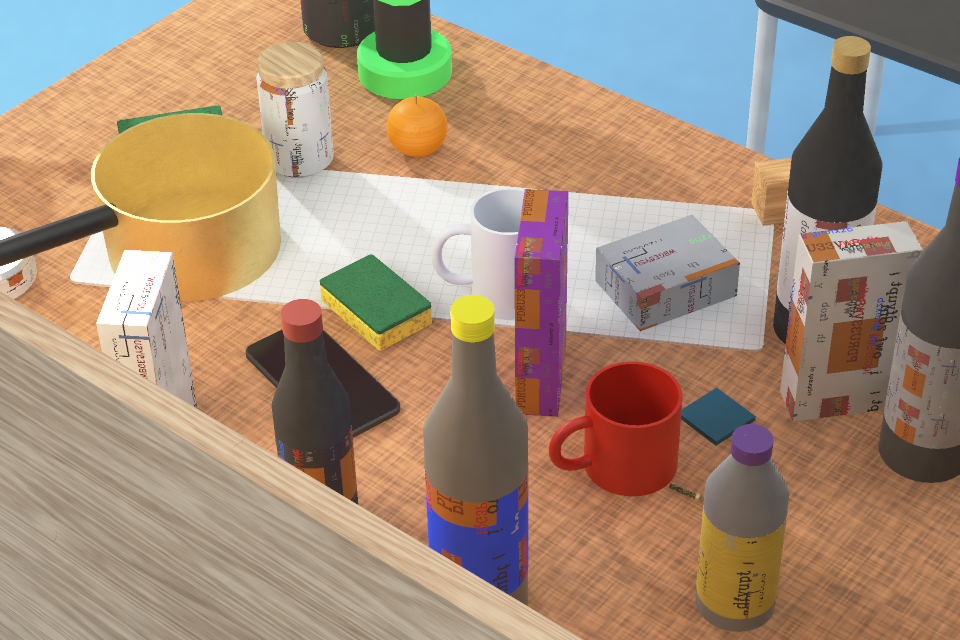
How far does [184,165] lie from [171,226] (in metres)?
0.17

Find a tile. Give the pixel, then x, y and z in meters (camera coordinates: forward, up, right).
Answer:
(716, 416), at (1.648, -0.083, 0.203)

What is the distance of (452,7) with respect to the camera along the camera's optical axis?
349.8cm

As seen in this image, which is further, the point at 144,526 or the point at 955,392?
the point at 955,392

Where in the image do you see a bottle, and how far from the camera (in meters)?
[313,404], 1.447 meters

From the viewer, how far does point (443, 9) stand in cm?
349.4

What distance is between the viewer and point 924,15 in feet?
8.54

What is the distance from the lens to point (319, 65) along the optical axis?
6.077ft

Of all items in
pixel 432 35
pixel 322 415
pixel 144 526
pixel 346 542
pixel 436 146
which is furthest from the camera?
pixel 432 35

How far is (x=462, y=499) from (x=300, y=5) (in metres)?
0.95

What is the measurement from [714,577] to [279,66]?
701 millimetres

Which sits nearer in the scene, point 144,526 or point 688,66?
point 144,526

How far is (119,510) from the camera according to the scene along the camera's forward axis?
1.07m

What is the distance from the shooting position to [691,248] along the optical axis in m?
1.76

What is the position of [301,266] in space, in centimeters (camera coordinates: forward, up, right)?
(181.4, 5.1, -16.9)

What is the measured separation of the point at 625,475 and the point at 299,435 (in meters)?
0.28

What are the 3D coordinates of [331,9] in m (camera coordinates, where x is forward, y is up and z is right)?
(2.062, 0.334, -0.160)

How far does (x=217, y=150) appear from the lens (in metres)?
1.86

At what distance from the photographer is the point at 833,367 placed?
1613mm
